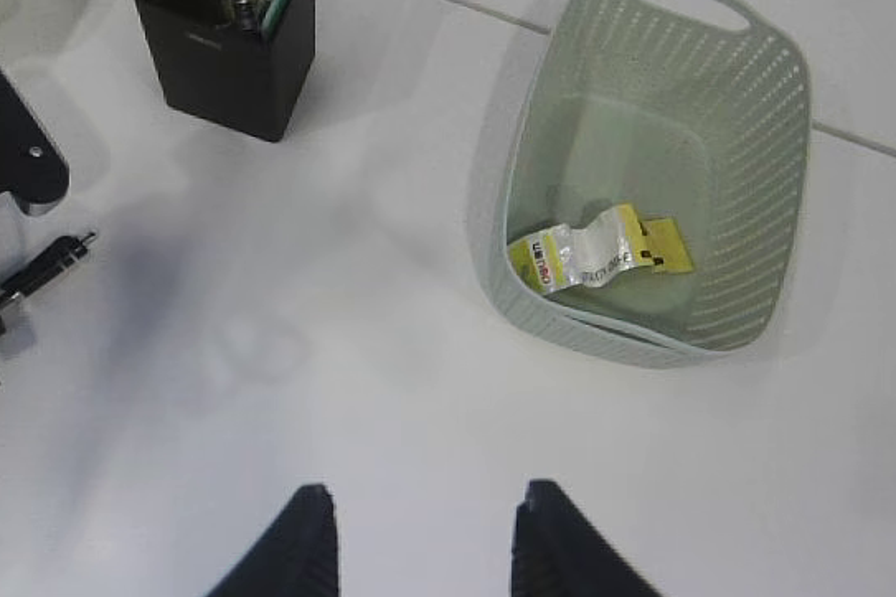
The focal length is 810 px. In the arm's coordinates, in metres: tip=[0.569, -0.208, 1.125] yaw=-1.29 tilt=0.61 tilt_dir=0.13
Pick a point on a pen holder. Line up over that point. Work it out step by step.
Pen holder: at (223, 75)
Spot straight below the gripper: (347, 489)
Gap right in the picture ≈ -0.071 m
Gap up in the picture ≈ 0.226 m
Picture right, in the arm's axes = (cos(yaw), sin(yaw)) = (cos(-1.29), sin(-1.29)) = (0.277, -0.961)
Picture up, in the arm's axes = (-sin(yaw), cos(yaw)) = (0.961, 0.277)
Move = gap right × picture right + gap up × picture up = -0.071 × (0.277, -0.961) + 0.226 × (0.961, 0.277) = (0.198, 0.131) m
Target = tip + move = (0.569, -0.208) + (0.198, 0.131) = (0.767, -0.077) m
Distance to move = √(0.198² + 0.131²) = 0.237 m
Lined up before the move (within 0.02 m)? 0.237 ≥ 0.02, so no
